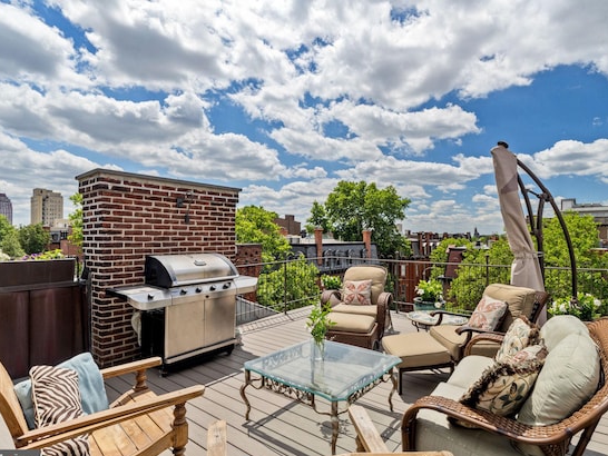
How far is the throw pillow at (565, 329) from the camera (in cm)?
194.5
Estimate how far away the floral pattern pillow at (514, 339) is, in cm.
209.0
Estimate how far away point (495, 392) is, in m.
1.52
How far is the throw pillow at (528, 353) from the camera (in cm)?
167.7
